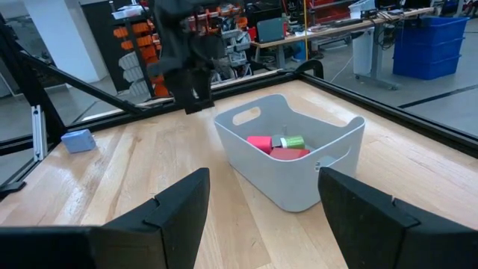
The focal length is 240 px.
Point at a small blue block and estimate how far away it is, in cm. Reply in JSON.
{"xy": [78, 140], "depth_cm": 56.6}
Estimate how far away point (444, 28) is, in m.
2.545
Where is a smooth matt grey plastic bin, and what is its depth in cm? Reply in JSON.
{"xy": [284, 178], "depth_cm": 25.9}
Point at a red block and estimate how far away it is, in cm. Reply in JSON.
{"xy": [261, 142], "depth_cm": 38.8}
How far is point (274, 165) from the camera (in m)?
0.258
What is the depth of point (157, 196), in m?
0.075
